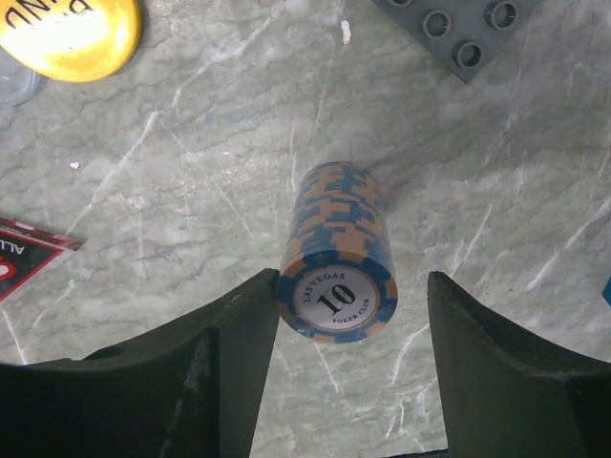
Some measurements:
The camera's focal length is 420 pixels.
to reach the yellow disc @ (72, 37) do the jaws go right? no
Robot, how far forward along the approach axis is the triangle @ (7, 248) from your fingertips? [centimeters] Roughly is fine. About 4 centimeters.
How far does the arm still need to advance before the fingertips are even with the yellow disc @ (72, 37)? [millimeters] Close to 62 millimeters.
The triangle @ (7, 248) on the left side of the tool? yes
